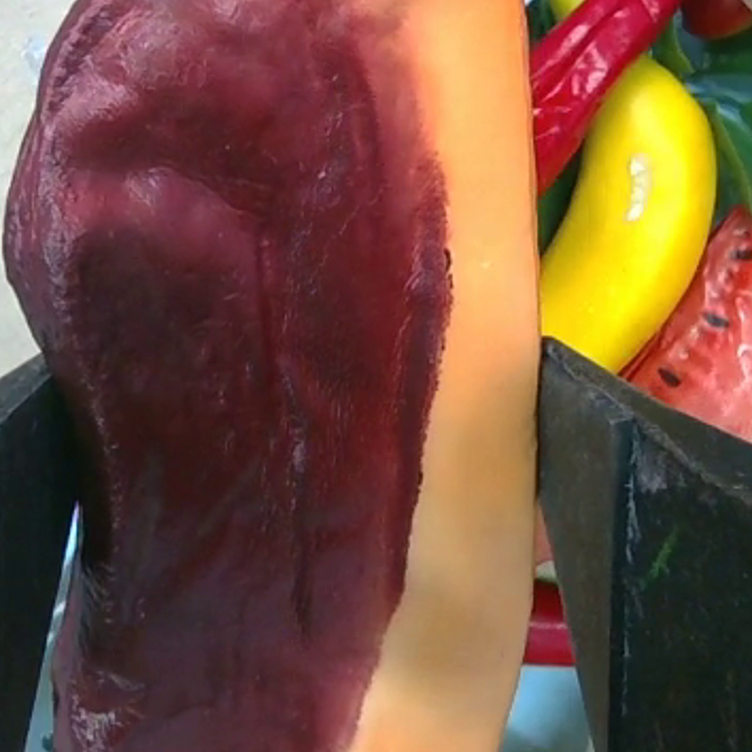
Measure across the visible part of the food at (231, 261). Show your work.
Actual span: about 7.5 cm
Edge pixels: (7, 267), (536, 253)
Span in pixels = sqrt((536 - 7)^2 + (267 - 253)^2) = 529 px
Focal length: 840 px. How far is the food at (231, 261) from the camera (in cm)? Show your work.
Distance = focal length * actual span / span in pixels = 840 * 7.5 / 529 = 11.9 cm
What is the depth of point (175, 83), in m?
0.11
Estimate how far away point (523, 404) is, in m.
0.12
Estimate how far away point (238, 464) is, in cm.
11.5
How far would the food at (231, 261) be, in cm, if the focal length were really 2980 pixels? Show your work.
Distance = focal length * actual span / span in pixels = 2980 * 7.5 / 529 = 42.2 cm
